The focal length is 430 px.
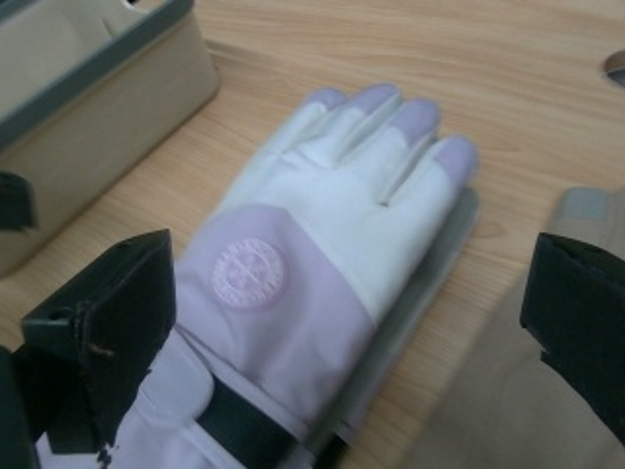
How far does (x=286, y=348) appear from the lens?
0.496 feet

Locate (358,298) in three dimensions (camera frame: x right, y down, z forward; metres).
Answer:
(0.017, 0.024, 0.158)

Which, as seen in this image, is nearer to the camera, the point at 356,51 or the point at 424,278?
the point at 424,278

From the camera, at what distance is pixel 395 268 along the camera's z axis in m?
0.17

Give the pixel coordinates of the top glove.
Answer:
[331,206]

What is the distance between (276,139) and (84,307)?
16.5cm

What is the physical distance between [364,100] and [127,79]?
178 millimetres

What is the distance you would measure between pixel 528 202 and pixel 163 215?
0.23 metres

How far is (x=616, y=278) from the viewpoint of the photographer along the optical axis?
0.07 meters

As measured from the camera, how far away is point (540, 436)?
0.573ft

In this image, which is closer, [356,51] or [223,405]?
[223,405]

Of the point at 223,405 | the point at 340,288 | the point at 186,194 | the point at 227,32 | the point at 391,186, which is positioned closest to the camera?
the point at 223,405

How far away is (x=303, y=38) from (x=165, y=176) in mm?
190

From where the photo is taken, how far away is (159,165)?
0.33m

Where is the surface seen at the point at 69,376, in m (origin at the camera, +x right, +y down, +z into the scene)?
(-0.035, 0.021, 0.061)

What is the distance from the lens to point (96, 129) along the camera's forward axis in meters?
0.29

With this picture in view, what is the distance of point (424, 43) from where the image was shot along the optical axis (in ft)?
1.15

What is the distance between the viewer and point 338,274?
0.16 m
